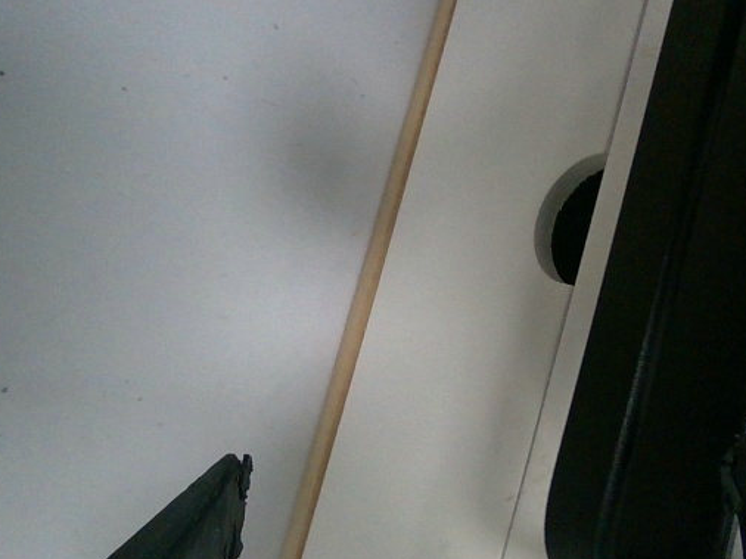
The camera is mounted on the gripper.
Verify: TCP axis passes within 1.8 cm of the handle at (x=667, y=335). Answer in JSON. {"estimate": false}
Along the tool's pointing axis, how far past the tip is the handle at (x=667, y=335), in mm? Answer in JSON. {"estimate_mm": 15}
